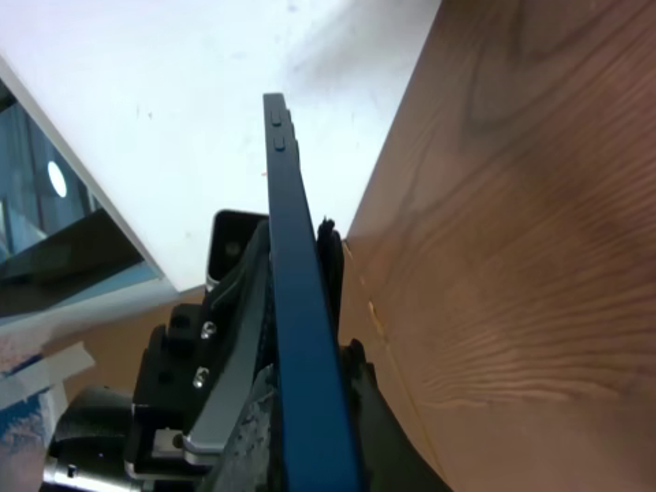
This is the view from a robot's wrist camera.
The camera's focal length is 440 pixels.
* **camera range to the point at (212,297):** 6.9 inches
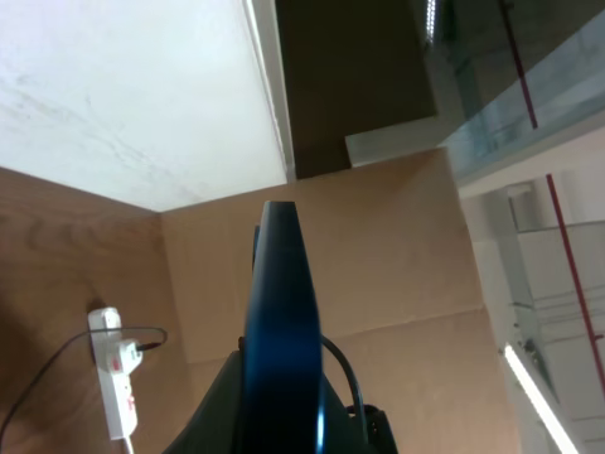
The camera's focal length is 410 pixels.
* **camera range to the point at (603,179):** 109.8 inches
